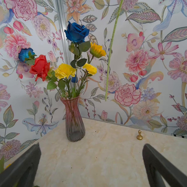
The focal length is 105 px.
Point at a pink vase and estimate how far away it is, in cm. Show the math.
Pixel: (74, 119)
Edge pixels: (70, 99), (77, 141)
Size in the image = √((77 − 70)² + (141 − 99)²) = 43 px
Physical size ≈ 20.6 cm
Depth = focal length × physical size ÷ size in the image = 105 × 20.6 ÷ 43 = 50.3 cm
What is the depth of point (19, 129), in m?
0.54
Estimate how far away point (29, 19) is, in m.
0.57
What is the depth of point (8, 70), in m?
0.50
